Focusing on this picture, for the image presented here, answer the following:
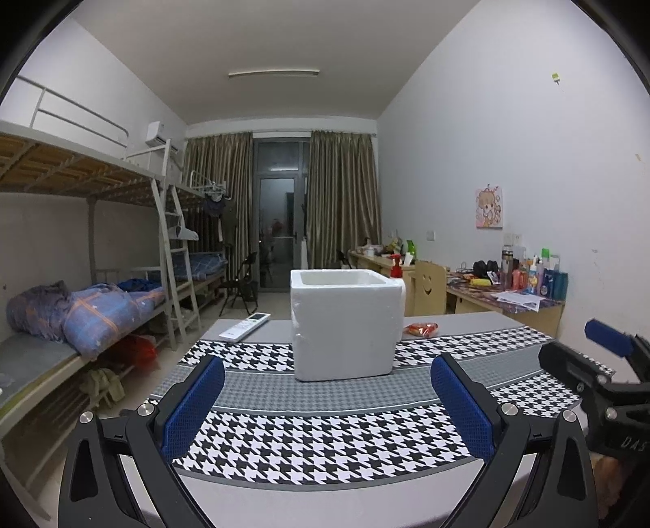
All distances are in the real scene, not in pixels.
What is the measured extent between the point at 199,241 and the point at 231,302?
1.224 m

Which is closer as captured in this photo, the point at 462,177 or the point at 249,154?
the point at 462,177

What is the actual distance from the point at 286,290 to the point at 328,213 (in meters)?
1.476

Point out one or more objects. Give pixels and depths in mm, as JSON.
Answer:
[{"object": "houndstooth mat", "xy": [325, 439], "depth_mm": 260}, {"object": "white remote", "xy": [245, 326], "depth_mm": 582}, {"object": "small red-orange packet", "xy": [421, 329], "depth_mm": 574}, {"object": "white foam box", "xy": [345, 323], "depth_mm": 379}]

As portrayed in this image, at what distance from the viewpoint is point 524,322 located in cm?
79.7

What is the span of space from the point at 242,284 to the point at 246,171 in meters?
1.897

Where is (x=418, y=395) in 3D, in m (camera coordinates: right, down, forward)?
(0.142, 0.175, 0.342)

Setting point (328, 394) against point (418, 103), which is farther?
point (418, 103)

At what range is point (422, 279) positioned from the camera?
1458 mm

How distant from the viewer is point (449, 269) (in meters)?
2.097

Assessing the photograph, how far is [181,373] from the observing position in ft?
1.221

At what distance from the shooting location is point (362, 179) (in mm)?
3880

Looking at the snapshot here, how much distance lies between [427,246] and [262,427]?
258.2 centimetres

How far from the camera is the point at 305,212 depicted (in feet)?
13.027

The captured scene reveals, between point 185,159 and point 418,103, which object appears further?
point 185,159

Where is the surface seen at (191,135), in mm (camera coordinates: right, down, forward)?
(-2399, -2610, 3384)

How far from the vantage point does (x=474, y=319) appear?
0.684 meters

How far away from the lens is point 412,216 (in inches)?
111.73
